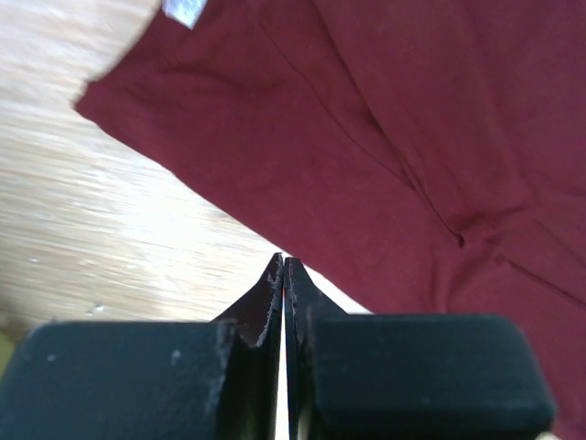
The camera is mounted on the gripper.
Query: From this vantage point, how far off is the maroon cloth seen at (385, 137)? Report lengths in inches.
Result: 9.3 in.
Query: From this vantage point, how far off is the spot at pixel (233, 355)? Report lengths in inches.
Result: 1.6 in.
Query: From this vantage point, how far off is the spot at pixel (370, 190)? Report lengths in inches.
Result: 9.6 in.
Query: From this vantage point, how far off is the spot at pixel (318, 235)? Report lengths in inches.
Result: 10.0 in.
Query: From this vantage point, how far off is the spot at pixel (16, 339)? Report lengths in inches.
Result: 12.4 in.
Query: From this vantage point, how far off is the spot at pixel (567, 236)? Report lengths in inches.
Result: 9.6 in.
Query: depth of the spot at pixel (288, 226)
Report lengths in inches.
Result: 10.0 in.
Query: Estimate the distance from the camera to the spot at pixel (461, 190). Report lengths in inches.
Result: 9.5 in.
